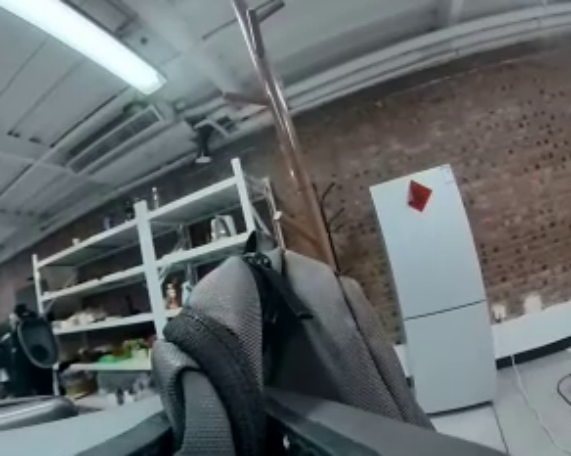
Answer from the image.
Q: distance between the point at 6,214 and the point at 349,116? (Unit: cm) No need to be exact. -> ~465 cm
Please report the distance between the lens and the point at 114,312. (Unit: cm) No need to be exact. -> Maybe 278 cm.
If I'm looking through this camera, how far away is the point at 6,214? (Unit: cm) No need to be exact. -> It's 312 cm away.
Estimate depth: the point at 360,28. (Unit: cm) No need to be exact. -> That's 217 cm.
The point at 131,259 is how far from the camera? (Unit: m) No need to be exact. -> About 2.88 m from the camera.
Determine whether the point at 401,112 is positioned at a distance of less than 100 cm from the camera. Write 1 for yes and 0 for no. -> 0
